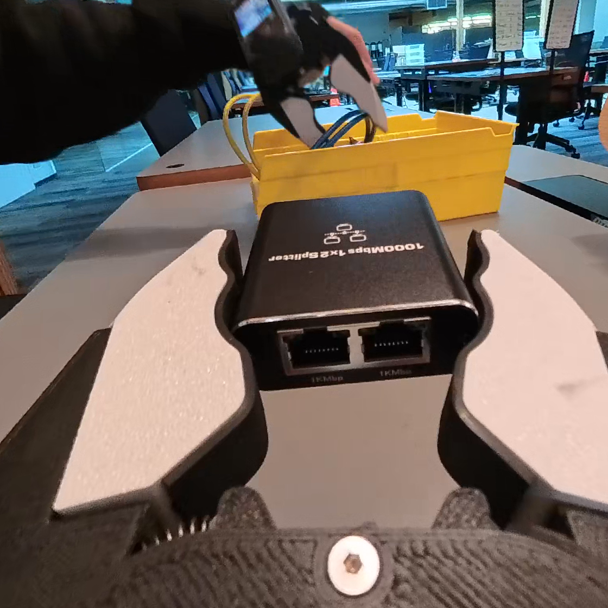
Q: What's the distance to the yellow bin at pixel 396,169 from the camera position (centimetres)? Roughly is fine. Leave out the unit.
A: 44
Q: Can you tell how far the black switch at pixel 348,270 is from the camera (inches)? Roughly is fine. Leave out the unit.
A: 4
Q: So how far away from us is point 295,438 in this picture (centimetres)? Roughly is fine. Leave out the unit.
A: 24
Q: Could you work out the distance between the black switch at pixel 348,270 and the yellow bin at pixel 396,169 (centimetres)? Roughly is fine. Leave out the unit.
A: 38
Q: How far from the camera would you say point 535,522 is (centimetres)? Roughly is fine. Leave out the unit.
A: 6
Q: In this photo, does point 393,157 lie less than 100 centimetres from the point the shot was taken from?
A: yep
